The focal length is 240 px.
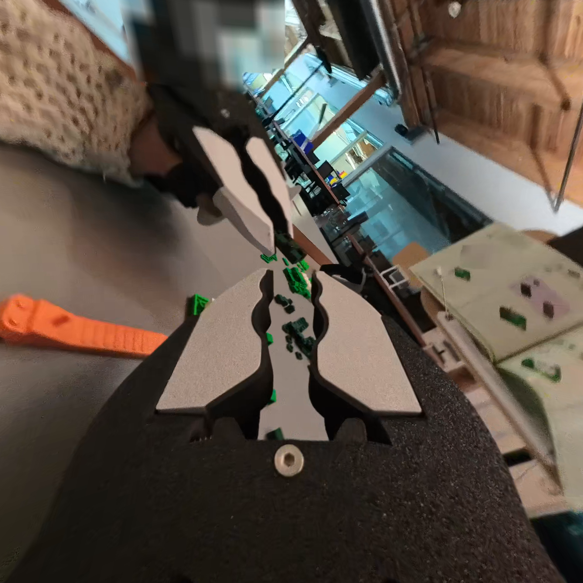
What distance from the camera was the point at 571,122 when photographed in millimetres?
2848

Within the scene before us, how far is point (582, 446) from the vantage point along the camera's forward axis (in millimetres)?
271

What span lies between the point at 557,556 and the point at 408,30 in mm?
6905

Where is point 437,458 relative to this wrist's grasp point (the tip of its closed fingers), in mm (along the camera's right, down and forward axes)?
(32, 46, -90)

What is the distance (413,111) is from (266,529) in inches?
253.57

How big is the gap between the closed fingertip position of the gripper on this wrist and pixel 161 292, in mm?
100

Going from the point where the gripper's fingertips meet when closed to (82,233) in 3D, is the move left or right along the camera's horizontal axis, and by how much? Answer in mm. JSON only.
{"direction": "left", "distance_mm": 131}

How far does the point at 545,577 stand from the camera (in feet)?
0.130

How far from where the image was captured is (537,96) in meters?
2.608

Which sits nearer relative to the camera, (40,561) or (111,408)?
(40,561)

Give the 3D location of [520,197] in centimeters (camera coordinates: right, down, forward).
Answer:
(326.5, -133.8, 348.2)

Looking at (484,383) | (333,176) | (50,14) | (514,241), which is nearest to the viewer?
(50,14)

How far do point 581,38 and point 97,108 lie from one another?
167.08 inches

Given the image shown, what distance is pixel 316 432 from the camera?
0.228 metres

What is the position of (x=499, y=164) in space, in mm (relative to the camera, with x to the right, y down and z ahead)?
(3218, -1957, 3776)

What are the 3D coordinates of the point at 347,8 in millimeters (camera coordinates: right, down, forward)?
(857, -4333, 3743)

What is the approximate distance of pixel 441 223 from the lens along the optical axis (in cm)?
418.8

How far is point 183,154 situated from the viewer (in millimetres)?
151

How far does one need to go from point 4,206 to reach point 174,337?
5.17 inches

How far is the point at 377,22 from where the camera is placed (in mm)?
3511

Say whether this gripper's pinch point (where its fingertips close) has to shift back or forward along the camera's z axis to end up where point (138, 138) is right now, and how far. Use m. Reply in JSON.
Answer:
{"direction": "forward", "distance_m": 0.038}

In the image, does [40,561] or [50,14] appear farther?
[50,14]

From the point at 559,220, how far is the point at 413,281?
9.568 ft

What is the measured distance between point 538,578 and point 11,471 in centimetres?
13.9

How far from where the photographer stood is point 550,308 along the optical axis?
33.8 centimetres

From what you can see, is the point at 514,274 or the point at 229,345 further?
the point at 514,274

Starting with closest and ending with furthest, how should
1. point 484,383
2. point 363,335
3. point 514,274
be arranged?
point 363,335
point 484,383
point 514,274
